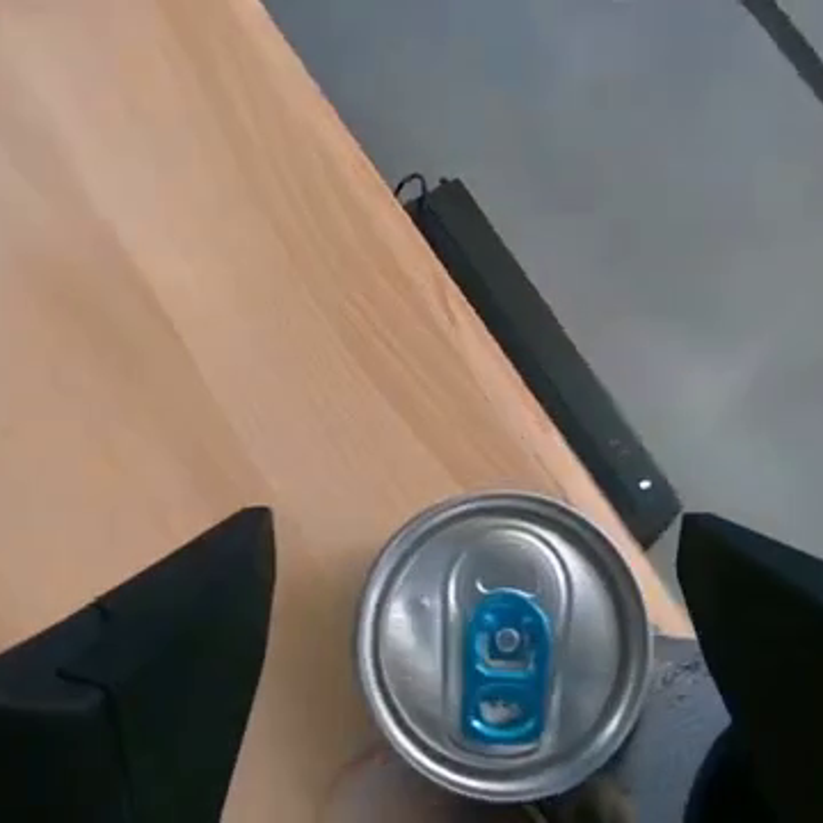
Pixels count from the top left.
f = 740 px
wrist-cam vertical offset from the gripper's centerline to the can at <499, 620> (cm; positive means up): -2
